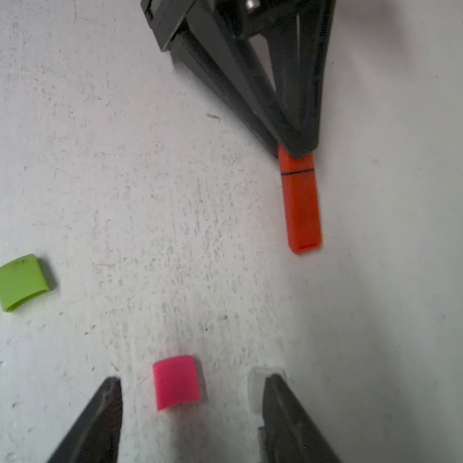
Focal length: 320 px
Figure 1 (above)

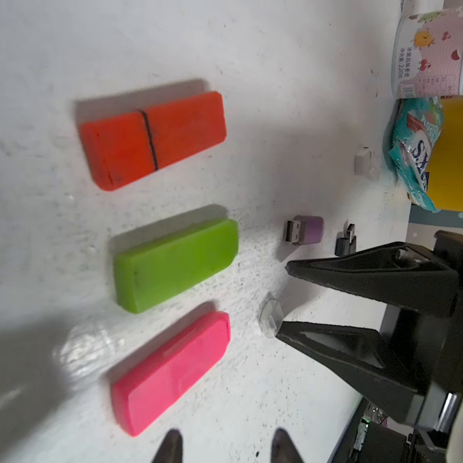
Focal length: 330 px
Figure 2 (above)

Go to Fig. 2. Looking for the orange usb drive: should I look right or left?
left
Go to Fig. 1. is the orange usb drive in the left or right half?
right
